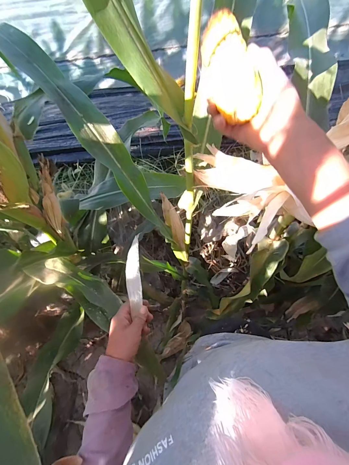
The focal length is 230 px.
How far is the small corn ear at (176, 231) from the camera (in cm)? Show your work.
Opposite edges: (163, 194), (183, 261)
Actual span ≈ 21.1 cm
Apparent span = √((183 - 163)² + (261 - 194)²) = 70 px
Distance = focal length · actual span / apparent span = 230 · 21.1 / 70 = 69.3 cm
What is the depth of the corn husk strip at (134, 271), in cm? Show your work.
Opposite edges: (132, 242), (136, 315)
Actual span ≈ 15.5 cm
Apparent span = √((136 - 132)² + (315 - 242)²) = 73 px
Distance = focal length · actual span / apparent span = 230 · 15.5 / 73 = 48.8 cm
